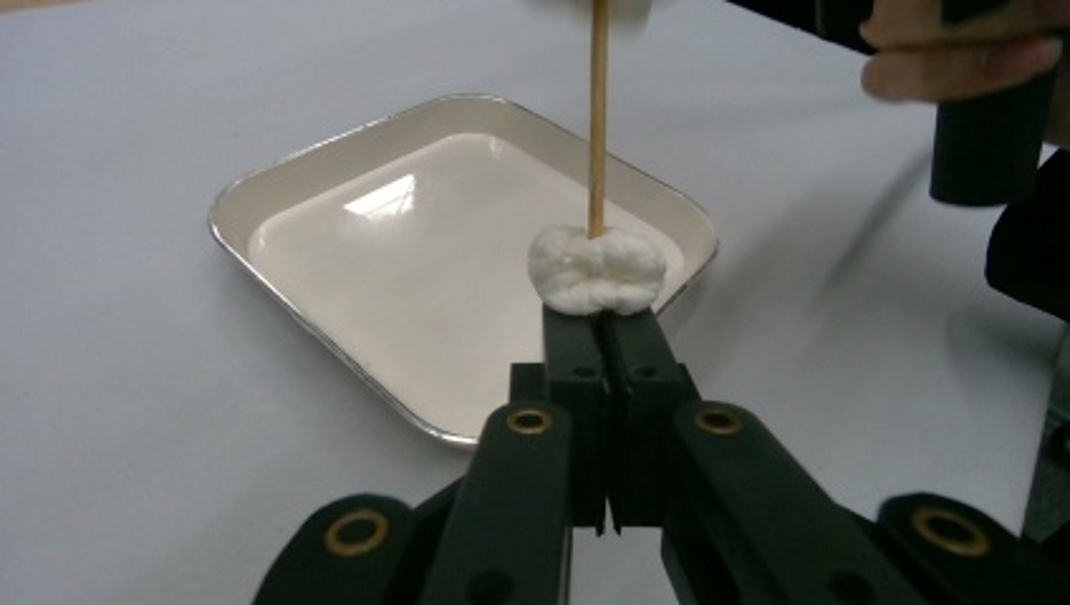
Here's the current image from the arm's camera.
Query: What horizontal direction, left or right, takes the white fluffy puff to the tray at x=379, y=230 in this picture?
Result: left
Query: Does sliding the white fluffy puff across to the tray at x=379, y=230 bring it closer to the camera or take it farther from the camera?
Result: farther
Query: Is the 1 inch opening of the gripper too small for the white fluffy puff? Answer yes or no.
Result: no
